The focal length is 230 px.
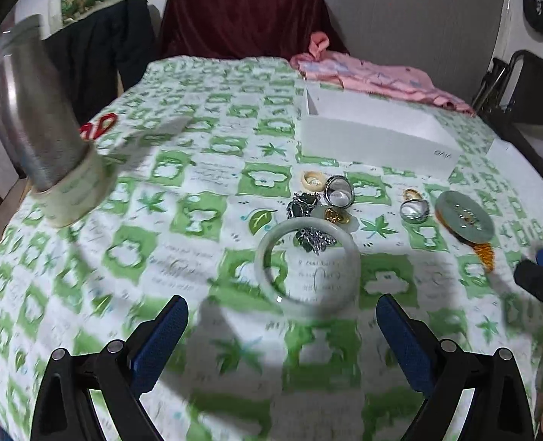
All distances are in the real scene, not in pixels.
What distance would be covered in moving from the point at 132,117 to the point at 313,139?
0.30 meters

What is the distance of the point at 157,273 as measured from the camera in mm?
140

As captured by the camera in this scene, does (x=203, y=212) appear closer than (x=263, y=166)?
Yes

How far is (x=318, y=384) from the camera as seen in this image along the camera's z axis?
9.8 cm

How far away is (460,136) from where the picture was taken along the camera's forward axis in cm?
32.0

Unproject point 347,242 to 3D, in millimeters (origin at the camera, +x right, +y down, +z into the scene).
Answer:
(52, 15, 154)

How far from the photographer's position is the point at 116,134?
0.27 meters

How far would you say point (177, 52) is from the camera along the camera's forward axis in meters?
0.51

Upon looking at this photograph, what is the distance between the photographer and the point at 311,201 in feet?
0.58

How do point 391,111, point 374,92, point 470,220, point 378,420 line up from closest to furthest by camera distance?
point 378,420 < point 470,220 < point 391,111 < point 374,92

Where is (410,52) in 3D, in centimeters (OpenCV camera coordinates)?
(49.6, -63.3, 58.2)

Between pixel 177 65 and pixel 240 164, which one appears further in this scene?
pixel 177 65

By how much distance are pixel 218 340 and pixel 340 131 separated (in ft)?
0.65

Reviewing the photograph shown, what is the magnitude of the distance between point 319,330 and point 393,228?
10.5cm

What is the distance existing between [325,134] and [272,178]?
6.7cm

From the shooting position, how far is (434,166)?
214mm

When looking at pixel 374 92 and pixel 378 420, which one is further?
pixel 374 92

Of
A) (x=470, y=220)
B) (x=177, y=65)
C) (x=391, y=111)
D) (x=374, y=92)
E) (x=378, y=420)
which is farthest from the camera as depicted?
(x=177, y=65)

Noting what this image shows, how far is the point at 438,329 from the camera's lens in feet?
0.37

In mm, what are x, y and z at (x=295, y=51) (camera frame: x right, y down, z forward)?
(57, -445, 497)

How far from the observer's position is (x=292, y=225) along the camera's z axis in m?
0.16

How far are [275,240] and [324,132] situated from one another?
11.6 centimetres

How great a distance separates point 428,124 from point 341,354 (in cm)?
31.2
